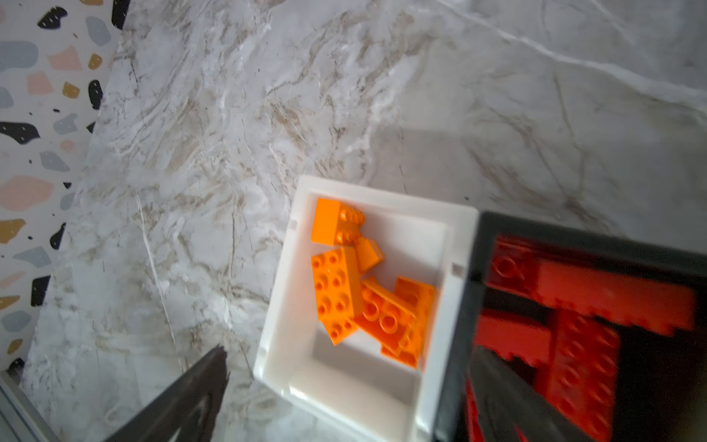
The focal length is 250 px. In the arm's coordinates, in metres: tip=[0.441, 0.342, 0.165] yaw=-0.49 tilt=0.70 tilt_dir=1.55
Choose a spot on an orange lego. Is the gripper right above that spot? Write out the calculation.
Orange lego: pixel (335, 269)
Spot straight below the gripper: (394, 308)
Offset right in the image ≈ -0.041 m
Offset up in the image ≈ 0.029 m
Image right, in the arm's axes = (cos(yaw), sin(yaw)) = (cos(-0.49), sin(-0.49)) = (0.882, -0.471)
Image up, in the arm's axes = (-sin(yaw), cos(yaw)) = (0.471, 0.882)
Move = offset right × image right + offset up × image up = -0.041 × (0.882, -0.471) + 0.029 × (0.471, 0.882) = (-0.023, 0.045) m
Target = tip + move = (0.441, 0.342) + (-0.023, 0.045) = (0.418, 0.387) m
Length of the move = √((-0.023)² + 0.045²) = 0.051 m
Lined up (within 0.02 m)? 0.051 ≥ 0.02, so no
